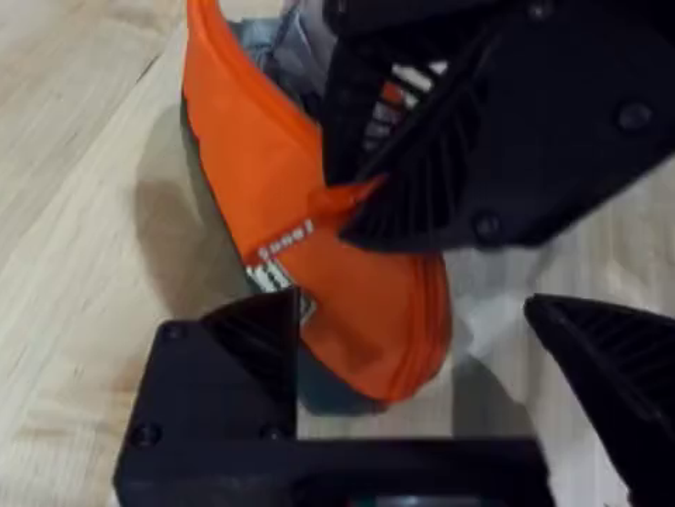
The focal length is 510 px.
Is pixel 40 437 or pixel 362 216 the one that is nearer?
pixel 362 216

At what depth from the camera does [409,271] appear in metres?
0.188

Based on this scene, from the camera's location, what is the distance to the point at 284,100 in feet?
0.641

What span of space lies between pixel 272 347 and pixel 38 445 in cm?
12.4

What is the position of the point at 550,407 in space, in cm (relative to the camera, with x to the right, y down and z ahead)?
(10.9, 7.9, 26.9)

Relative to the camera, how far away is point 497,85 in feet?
0.373

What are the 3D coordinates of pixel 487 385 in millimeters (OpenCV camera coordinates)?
(76, 67, 267)

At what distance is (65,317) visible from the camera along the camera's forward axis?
0.760 feet

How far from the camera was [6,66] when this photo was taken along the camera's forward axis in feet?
0.985

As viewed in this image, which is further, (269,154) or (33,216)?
(33,216)

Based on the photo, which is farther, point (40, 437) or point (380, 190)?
point (40, 437)

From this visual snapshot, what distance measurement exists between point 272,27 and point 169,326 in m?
0.227

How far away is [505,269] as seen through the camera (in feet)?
1.018

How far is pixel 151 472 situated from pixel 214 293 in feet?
0.486

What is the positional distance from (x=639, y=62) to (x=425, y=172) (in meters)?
0.051

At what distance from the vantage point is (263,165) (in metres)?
0.211

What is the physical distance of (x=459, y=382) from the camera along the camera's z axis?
26.4 centimetres
